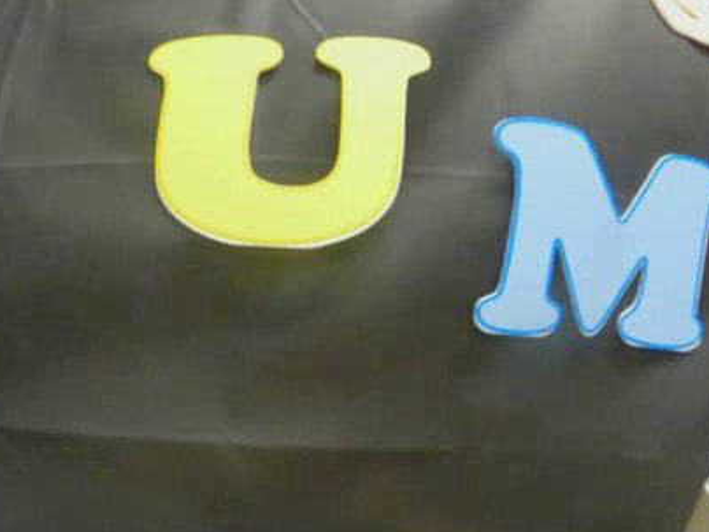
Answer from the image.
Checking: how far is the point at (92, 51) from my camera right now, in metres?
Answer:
About 0.734 m
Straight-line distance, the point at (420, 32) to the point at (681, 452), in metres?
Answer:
About 0.808 m
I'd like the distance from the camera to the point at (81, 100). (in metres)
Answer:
About 0.718 m
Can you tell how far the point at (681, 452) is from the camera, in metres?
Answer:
About 0.728 m
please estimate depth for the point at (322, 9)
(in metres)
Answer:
About 0.771 m
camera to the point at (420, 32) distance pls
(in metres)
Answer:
About 0.775 m
